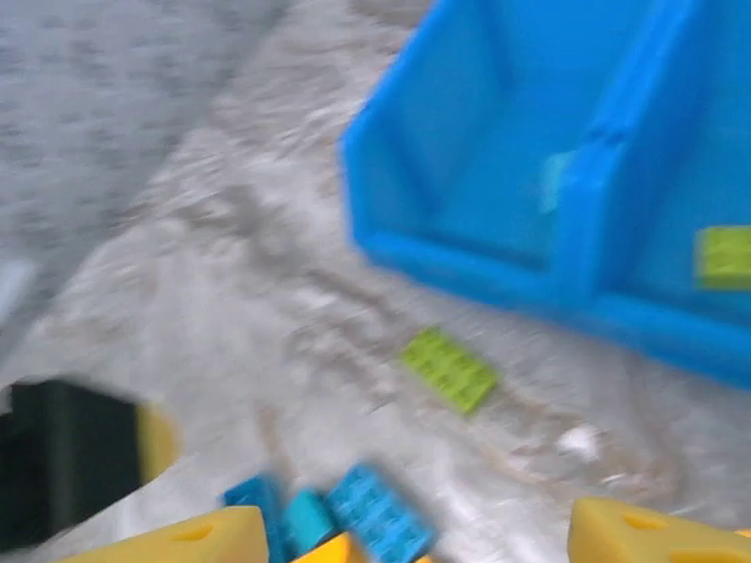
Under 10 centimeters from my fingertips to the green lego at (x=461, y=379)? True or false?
False
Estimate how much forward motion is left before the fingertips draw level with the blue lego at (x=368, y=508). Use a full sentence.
The forward distance from the fingertips along the gripper's pointing direction to the blue lego at (x=368, y=508) is 6.4 inches.
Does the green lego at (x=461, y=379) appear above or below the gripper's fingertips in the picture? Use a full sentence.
The green lego at (x=461, y=379) appears above the gripper's fingertips in the picture.
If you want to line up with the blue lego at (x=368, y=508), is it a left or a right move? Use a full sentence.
In the photo, the blue lego at (x=368, y=508) is found to the left of the gripper.
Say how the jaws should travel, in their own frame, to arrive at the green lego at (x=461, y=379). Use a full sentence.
In the tool frame, the offset from the fingertips to the green lego at (x=461, y=379) is 1.2 inches to the right, 3.9 inches down and 8.6 inches forward.
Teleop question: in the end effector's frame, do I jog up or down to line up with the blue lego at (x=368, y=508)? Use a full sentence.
In the tool frame, the vertical direction toward the blue lego at (x=368, y=508) is down.
